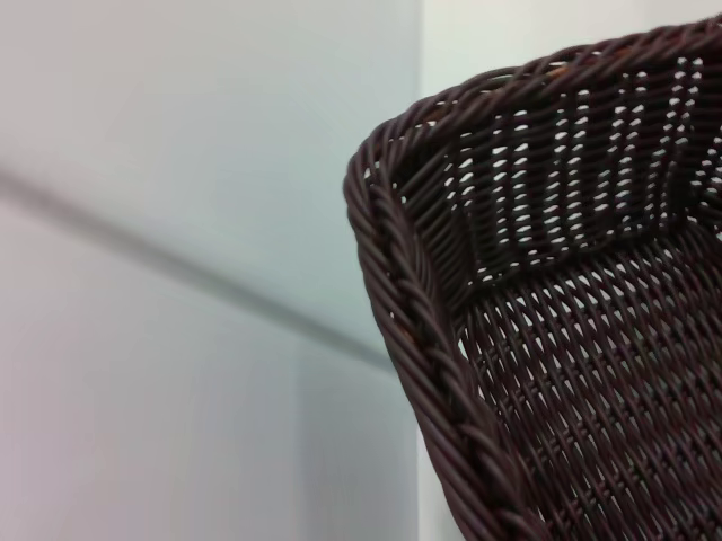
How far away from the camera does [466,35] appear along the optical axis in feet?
1.543
